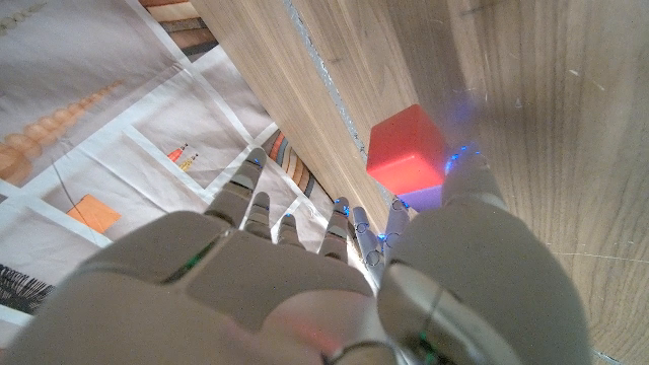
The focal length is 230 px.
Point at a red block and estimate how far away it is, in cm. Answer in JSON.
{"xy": [407, 150], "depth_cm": 14.5}
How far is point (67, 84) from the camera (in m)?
0.343
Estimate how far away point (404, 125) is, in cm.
15.6
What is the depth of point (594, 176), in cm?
18.3
